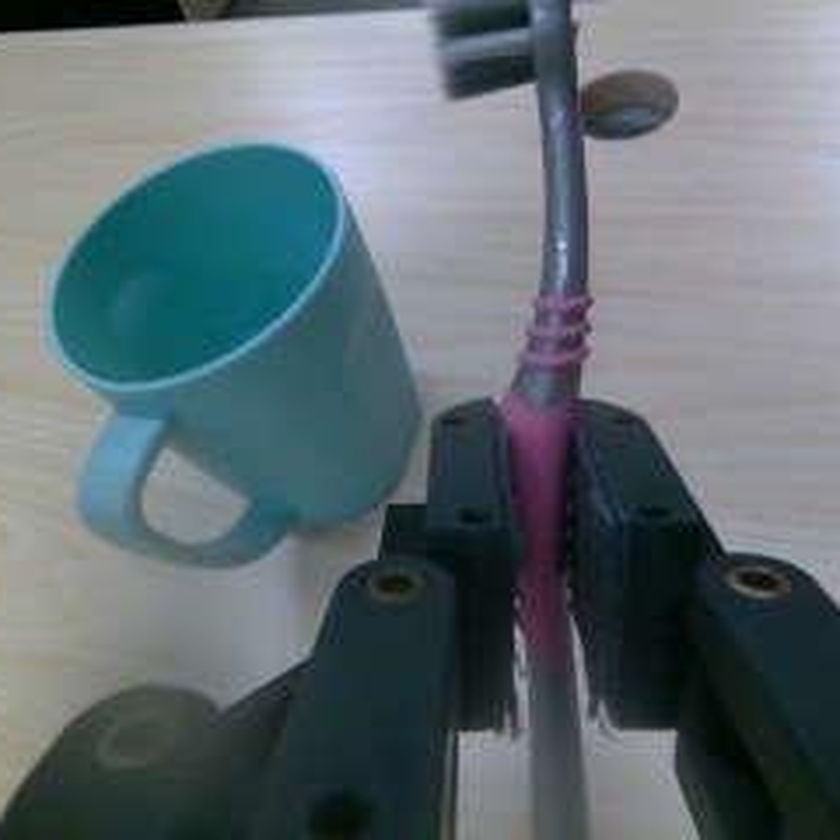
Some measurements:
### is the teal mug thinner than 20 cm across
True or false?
True.

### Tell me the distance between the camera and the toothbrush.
Roughly 9.4 cm.

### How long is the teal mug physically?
Roughly 11.7 cm.

